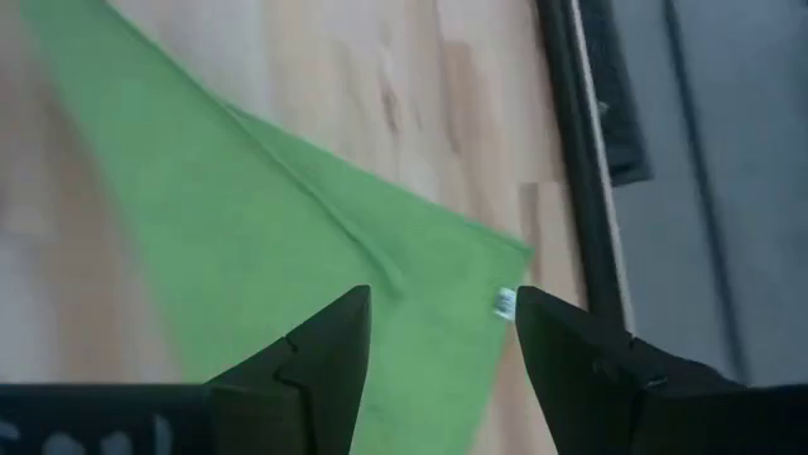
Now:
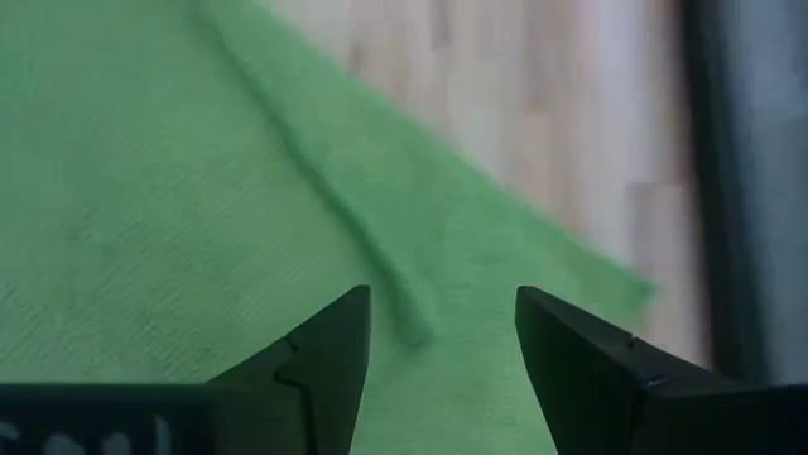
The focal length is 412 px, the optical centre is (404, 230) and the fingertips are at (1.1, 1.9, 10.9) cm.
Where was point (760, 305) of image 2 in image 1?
[615, 257]
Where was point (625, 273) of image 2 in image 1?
[522, 245]
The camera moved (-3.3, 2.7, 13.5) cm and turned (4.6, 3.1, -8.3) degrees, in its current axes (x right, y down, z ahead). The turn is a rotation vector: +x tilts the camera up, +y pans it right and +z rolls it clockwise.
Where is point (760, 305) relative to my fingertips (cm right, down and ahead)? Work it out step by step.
In image 1: (615, 257)
Lens distortion: small
With the camera's turn undone = (615, 257) rotated by (-4.6, -3.1, 8.3) degrees = (582, 318)
Parallax in x = 582 - 760 = -178 px
Pixels from centre = 582 - 404 = 178 px
Depth = (focal length * move right - pixels from centre * move ahead) / parallax = (412 * (-3.3) - 178 * 13.5) / (-178) = (-1359.6 - 2403) / (-178) = -3762.6 / (-178) = 21.1 cm
Right of the camera ~ 18.5 cm
Down from the camera ~ 3.9 cm
From the fingertips = (right, down, depth) - fingertips = (18.5, 3.9, 21.1) - (1.1, 1.9, 10.9) = (17.4, 2.0, 10.2) cm
Between the fingers? no
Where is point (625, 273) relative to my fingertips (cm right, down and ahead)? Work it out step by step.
In image 1: (522, 245)
Lens distortion: small
With the camera's turn undone = (522, 245) rotated by (-4.6, -3.1, 8.3) degrees = (493, 293)
Parallax in x = 493 - 625 = -132 px
Pixels from centre = 493 - 404 = 89 px
Depth = (focal length * move right - pixels from centre * move ahead) / parallax = (412 * (-3.3) - 89 * 13.5) / (-132) = (-1359.6 - 1201.5) / (-132) = -2561.1 / (-132) = 19.4 cm
Right of the camera = (x - centre x) * depth / focal length = (625 - 404) * 19.4 / 412 = 10.4 cm
Down from the camera = (y - centre y) * depth / focal length = (273 - 230) * 19.4 / 412 = 2.0 cm
From the fingertips = (right, down, depth) - fingertips = (10.4, 2.0, 19.4) - (1.1, 1.9, 10.9) = (9.3, 0.1, 8.5) cm
Between the fingers? no
